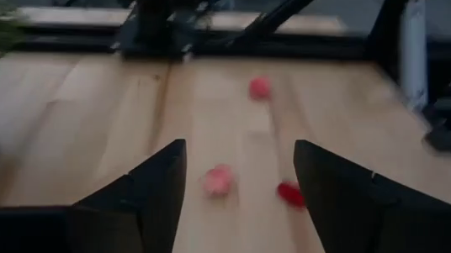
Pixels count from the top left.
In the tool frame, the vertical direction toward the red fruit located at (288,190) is down.
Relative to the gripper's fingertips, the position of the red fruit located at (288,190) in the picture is lower.
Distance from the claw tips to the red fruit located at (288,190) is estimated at 169 mm.
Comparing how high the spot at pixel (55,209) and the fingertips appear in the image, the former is lower.
